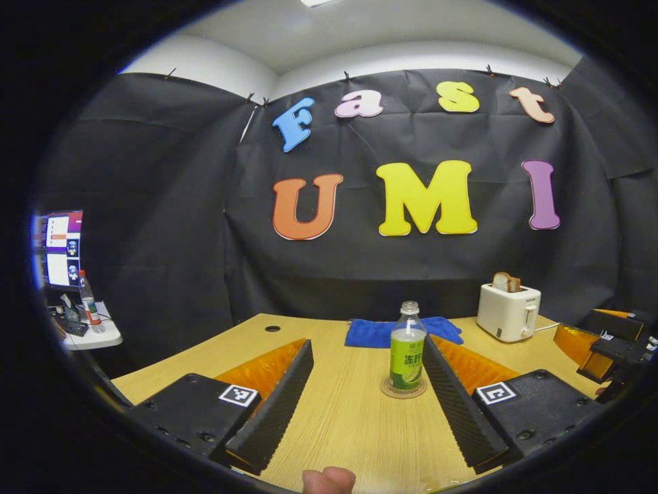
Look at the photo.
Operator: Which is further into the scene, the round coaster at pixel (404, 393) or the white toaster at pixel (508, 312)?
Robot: The white toaster
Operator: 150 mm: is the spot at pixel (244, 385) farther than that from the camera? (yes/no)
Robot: No
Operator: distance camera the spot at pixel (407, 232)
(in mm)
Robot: Approximately 660 mm
